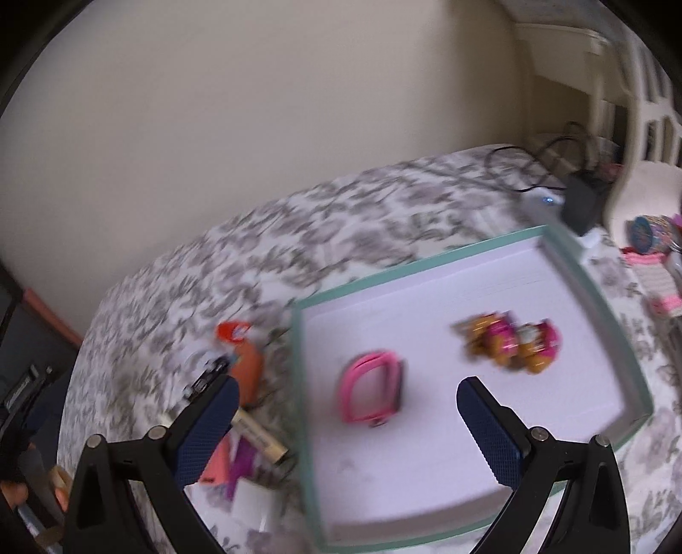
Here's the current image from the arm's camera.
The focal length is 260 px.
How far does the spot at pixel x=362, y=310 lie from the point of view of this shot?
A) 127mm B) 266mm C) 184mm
B)
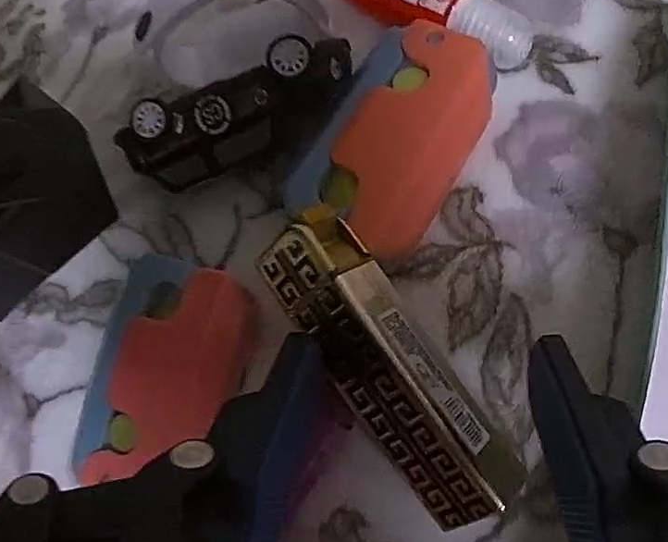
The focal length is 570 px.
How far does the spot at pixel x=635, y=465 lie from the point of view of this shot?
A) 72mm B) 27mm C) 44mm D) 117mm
A)
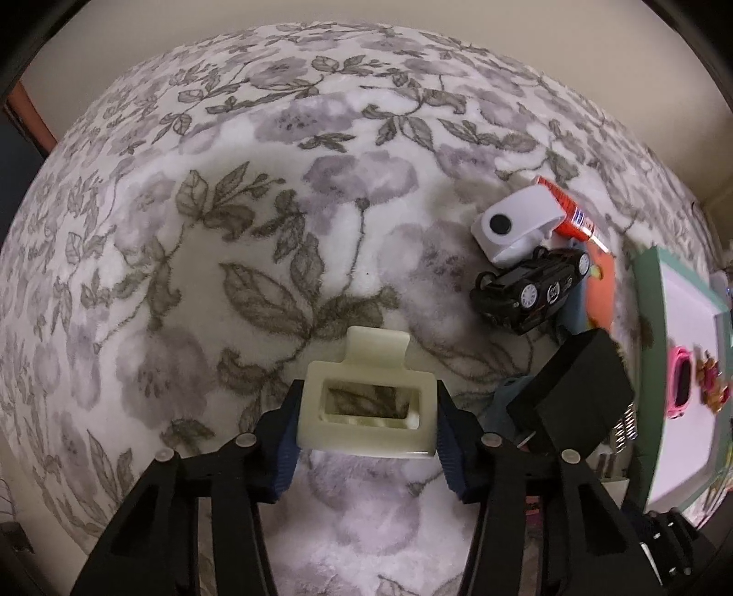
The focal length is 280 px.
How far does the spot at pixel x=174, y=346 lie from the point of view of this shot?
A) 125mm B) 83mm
A)
